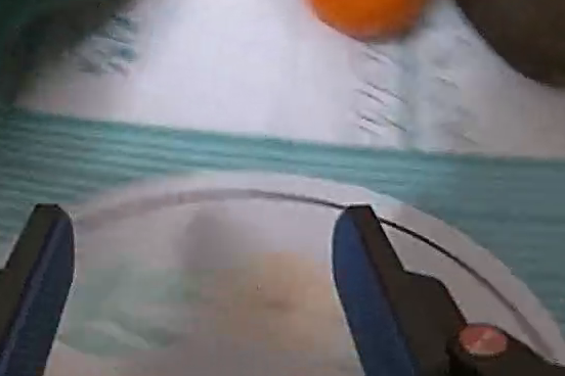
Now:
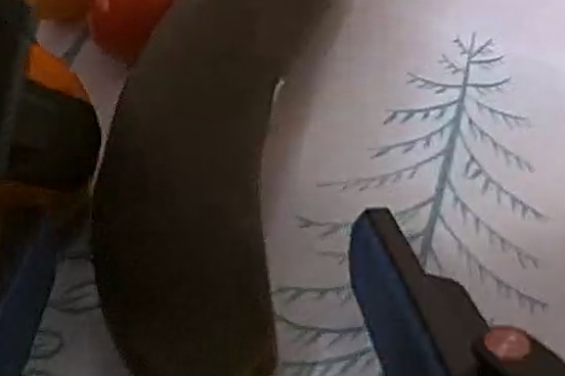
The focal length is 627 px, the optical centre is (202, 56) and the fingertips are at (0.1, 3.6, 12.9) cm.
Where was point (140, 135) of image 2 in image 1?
out of view
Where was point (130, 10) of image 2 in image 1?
out of view
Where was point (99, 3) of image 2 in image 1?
out of view
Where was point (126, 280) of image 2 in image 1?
[511, 12]
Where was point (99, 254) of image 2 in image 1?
[475, 11]
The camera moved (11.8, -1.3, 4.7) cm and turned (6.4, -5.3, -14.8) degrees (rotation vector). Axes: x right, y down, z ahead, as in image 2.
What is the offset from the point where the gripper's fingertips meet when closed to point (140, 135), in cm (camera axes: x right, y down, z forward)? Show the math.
Match in image 1: out of view, so can't triangulate
Estimated depth ≈ 12.7 cm
Right of the camera = (x − centre x) × depth ÷ focal length = (140 − 202) × 12.7 ÷ 627 = -1.3 cm
Down from the camera = (y − centre y) × depth ÷ focal length = (135 − 56) × 12.7 ÷ 627 = 1.6 cm
Offset = (right, down, depth) − fingertips = (-1.3, 1.6, 12.7) − (0.1, 3.6, 12.9) = (-1.4, -2.0, -0.2) cm
Would closing now pinch that exact spot? no
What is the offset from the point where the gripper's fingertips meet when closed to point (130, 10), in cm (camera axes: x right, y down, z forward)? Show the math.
Match in image 1: out of view, so can't triangulate
Estimated depth ≈ 16.6 cm
Right of the camera = (x − centre x) × depth ÷ focal length = (130 − 202) × 16.6 ÷ 627 = -1.9 cm
Down from the camera = (y − centre y) × depth ÷ focal length = (10 − 56) × 16.6 ÷ 627 = -1.2 cm
Offset = (right, down, depth) − fingertips = (-1.9, -1.2, 16.6) − (0.1, 3.6, 12.9) = (-2.0, -4.8, 3.7) cm
Would closing now pinch that exact spot? no
